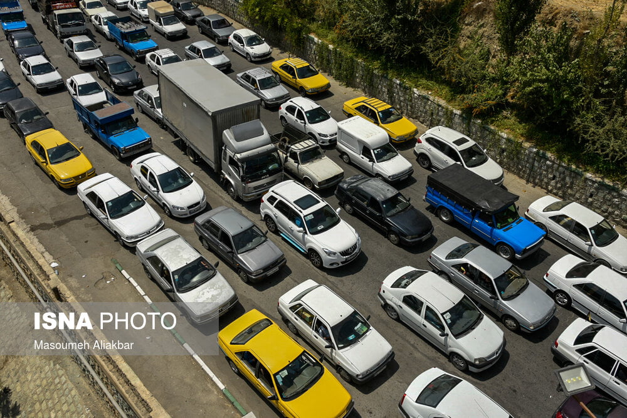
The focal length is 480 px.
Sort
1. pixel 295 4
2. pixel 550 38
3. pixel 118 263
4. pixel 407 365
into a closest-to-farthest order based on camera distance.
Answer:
1. pixel 407 365
2. pixel 118 263
3. pixel 550 38
4. pixel 295 4

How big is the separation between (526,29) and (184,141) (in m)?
16.5

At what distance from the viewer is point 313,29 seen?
30547 millimetres

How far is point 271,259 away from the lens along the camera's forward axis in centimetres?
1614

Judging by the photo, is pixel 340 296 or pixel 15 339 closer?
pixel 340 296

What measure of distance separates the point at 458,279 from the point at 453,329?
2.53 metres

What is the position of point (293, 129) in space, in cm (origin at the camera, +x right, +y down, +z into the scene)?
(-89, -360, 2167)

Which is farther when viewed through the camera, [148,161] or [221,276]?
[148,161]

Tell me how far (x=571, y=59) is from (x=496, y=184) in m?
6.35

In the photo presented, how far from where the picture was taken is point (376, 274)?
1689 cm

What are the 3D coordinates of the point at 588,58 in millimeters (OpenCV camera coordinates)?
(11078, -6063, 19328)

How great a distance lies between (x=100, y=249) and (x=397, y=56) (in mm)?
17909

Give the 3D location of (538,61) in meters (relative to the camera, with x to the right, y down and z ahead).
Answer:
(9.39, -6.16, 20.05)

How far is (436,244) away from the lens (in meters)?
18.3

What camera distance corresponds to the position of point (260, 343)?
12781mm

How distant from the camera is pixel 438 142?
21.4 m

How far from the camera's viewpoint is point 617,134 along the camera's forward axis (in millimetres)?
18656

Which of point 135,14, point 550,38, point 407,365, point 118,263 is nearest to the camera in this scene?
point 407,365

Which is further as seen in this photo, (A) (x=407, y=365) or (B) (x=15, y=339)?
(B) (x=15, y=339)

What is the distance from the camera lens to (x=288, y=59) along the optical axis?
92.4ft

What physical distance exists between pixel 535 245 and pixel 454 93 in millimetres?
9957

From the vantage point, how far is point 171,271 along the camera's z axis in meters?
14.9

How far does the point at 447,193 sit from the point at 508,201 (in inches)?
87.8
